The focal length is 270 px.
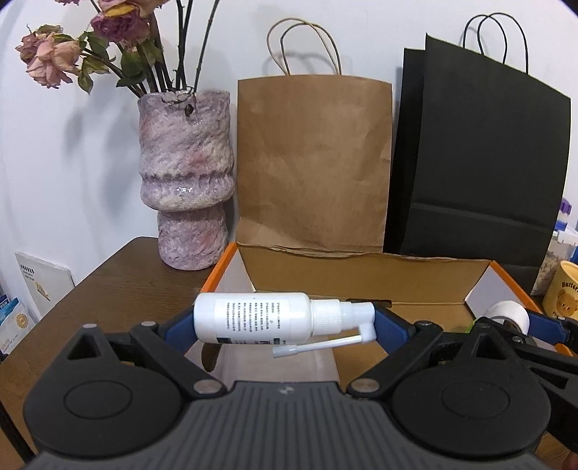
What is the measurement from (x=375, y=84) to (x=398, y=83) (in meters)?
0.07

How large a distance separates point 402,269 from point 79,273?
772 mm

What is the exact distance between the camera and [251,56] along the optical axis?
0.33m

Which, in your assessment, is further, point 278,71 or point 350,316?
point 278,71

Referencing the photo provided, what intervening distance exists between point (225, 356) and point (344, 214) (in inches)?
8.75

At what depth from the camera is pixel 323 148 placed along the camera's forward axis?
314 mm

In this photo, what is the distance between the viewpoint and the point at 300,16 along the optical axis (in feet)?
0.95

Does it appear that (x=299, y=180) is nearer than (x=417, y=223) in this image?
No

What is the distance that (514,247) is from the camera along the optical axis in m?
0.27

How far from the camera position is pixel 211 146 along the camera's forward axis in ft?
0.98

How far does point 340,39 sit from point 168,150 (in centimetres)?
27.9

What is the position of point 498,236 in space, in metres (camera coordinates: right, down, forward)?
(0.273, -0.007, 0.271)

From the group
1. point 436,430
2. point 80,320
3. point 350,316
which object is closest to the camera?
point 436,430

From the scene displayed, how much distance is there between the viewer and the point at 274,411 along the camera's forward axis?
51mm

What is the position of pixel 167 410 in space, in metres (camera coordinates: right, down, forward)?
(-0.027, 0.037, 0.047)

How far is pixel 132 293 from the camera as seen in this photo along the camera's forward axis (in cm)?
30.6

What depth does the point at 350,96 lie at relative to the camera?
0.944ft

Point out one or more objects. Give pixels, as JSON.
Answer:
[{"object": "thin folded-down nozzle", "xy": [325, 344]}]
